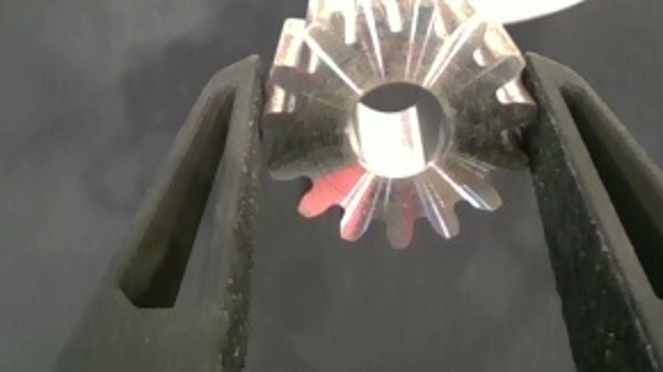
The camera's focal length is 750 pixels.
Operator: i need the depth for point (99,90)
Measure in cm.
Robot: 19.6
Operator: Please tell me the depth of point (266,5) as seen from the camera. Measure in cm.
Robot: 18.6
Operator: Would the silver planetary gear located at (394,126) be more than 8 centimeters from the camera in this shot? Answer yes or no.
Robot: Yes
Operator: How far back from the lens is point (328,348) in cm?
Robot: 23.3
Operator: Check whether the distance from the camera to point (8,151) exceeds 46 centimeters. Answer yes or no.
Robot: No
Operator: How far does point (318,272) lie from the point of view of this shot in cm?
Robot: 22.1
